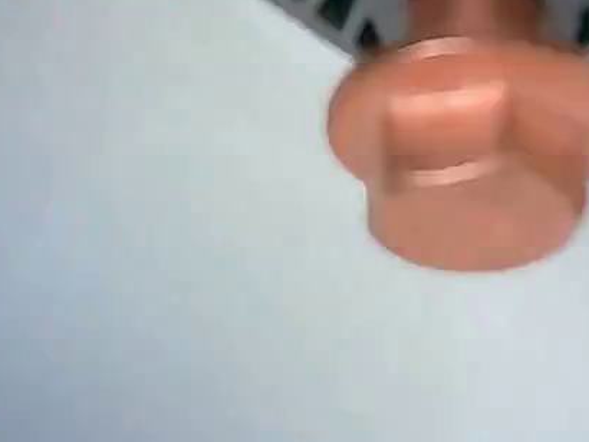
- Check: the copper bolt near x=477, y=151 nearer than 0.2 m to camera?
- Yes
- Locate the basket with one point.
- I can't find the basket in this picture.
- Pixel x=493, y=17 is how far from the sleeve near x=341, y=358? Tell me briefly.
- I'd need a view that shows the sleeve, and this one doesn't.
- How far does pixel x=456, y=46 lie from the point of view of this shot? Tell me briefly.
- The camera is 0.068 m from pixel x=456, y=46.
